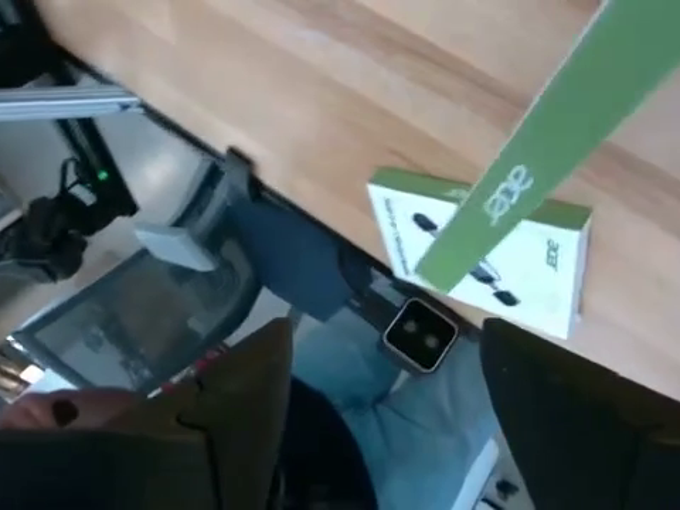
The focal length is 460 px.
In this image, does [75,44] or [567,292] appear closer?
[567,292]

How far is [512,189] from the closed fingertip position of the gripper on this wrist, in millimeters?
46

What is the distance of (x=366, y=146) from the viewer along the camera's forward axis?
0.264 meters

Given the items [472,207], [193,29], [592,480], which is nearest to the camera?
[592,480]

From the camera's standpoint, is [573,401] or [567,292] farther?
[567,292]

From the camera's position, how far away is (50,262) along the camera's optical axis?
57.6 cm

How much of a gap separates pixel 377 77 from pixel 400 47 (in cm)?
2.2

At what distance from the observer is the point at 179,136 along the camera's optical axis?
409 mm

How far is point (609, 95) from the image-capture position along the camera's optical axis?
3.19 inches

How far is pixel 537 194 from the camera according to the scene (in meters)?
0.106

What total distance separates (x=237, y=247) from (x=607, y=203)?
1.291 metres

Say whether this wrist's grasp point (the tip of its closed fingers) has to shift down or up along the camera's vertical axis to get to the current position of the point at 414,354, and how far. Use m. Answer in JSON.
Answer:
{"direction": "down", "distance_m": 0.051}

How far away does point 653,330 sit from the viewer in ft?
0.751

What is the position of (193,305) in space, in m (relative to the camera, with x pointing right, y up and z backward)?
(-0.429, -0.147, -1.343)

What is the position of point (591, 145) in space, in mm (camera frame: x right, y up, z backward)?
(49, 22, -89)

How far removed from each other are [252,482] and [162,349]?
134.8 cm

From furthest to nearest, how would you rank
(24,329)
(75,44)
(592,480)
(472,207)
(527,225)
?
(24,329)
(75,44)
(527,225)
(472,207)
(592,480)

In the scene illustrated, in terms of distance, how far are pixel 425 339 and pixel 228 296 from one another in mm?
1201

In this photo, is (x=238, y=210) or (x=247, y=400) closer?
(x=247, y=400)

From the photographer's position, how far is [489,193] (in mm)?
114

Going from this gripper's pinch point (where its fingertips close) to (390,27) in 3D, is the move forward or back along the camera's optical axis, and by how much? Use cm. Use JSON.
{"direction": "forward", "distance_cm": 8.9}

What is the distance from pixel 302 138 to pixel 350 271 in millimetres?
117

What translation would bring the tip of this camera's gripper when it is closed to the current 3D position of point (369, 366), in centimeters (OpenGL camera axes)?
(4.4, -19.0, -75.5)

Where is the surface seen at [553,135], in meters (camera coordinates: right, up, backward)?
(0.043, 0.024, -0.093)

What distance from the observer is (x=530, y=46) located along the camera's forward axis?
0.548 ft

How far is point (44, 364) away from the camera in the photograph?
1059mm
